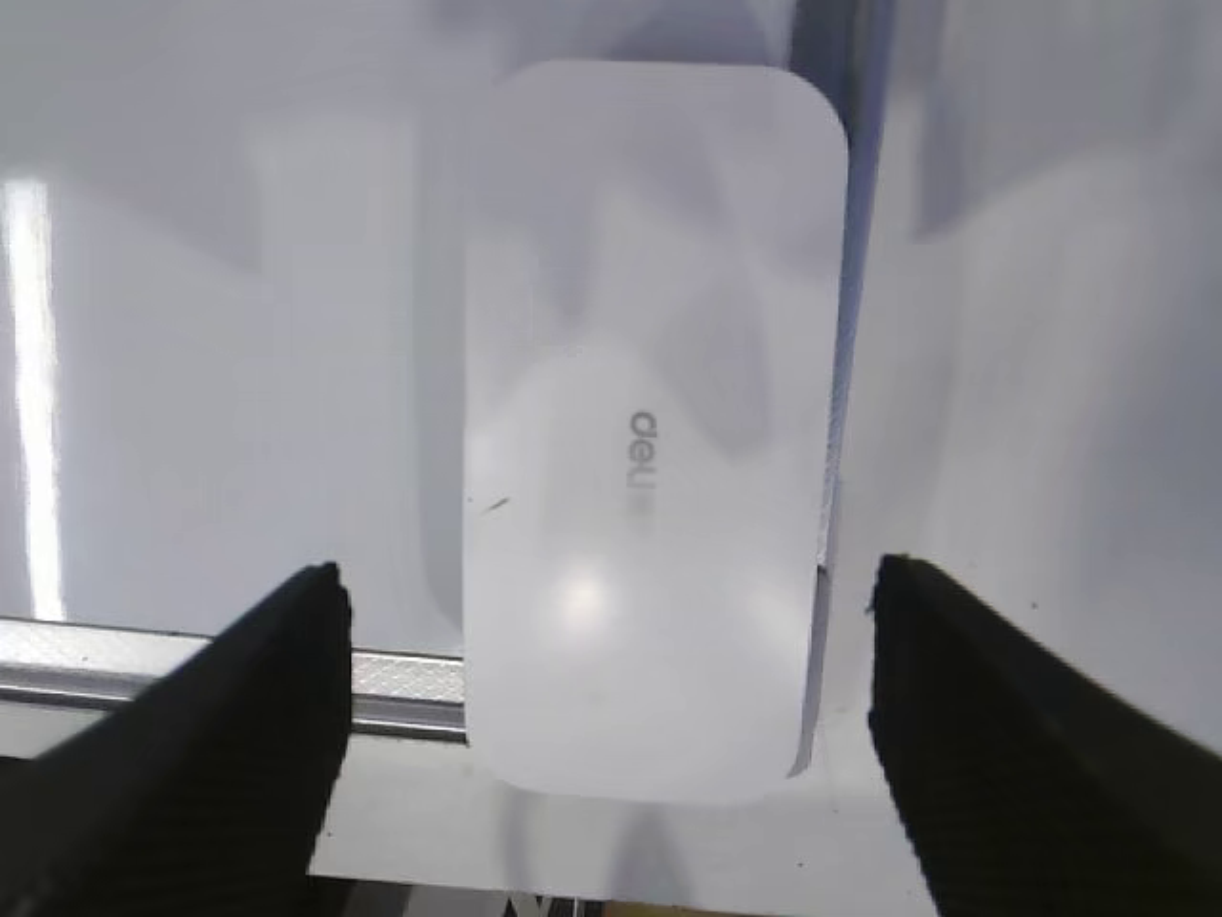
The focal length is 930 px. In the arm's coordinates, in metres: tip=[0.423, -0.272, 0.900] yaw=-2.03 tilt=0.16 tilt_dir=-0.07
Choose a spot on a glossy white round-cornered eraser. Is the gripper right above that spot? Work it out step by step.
Glossy white round-cornered eraser: at (655, 209)
Spot straight below the gripper: (616, 506)
Offset right in the image ≈ 0.006 m
Offset up in the image ≈ 0.049 m
Image right, in the arm's axes = (cos(yaw), sin(yaw)) = (cos(-2.03), sin(-2.03)) = (-0.443, -0.896)
Image up, in the arm's axes = (-sin(yaw), cos(yaw)) = (0.896, -0.443)
Move = offset right × image right + offset up × image up = 0.006 × (-0.443, -0.896) + 0.049 × (0.896, -0.443) = (0.041, -0.027) m
Target = tip + move = (0.423, -0.272) + (0.041, -0.027) = (0.464, -0.299) m
Distance to move = √(0.041² + (-0.027)²) = 0.049 m
Lined up (within 0.02 m)? 0.049 ≥ 0.02, so no
